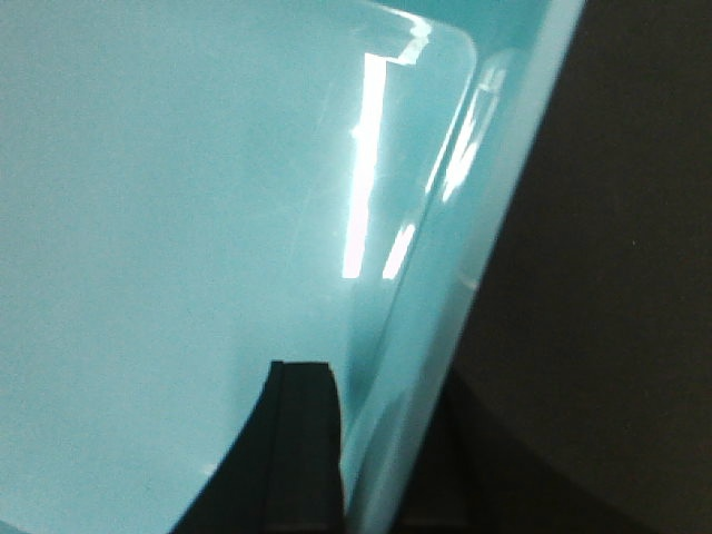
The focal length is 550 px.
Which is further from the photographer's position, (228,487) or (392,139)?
(392,139)

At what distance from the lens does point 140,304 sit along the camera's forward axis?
17.7 cm

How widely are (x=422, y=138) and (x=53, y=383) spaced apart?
0.14 metres

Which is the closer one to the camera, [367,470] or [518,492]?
[518,492]

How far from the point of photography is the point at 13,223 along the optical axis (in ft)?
0.58

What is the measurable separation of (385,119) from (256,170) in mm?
42

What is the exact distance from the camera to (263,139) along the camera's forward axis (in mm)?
167

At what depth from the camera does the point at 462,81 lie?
16.1 centimetres

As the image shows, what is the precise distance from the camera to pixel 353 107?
165 mm

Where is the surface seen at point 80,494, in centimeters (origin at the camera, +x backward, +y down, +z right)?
(-18.8, 8.3, -9.4)

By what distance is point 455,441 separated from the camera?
0.08 meters

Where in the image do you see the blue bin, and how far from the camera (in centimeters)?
[189,223], 17.2 centimeters

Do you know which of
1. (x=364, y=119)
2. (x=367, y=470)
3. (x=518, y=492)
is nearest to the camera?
(x=518, y=492)

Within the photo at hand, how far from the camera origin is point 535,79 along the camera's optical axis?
174 millimetres

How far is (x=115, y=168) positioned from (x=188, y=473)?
103 mm

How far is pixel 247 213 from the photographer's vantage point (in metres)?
0.17

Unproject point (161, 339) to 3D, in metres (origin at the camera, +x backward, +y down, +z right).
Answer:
(-0.178, 0.029, -0.063)

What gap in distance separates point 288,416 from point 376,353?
0.09m
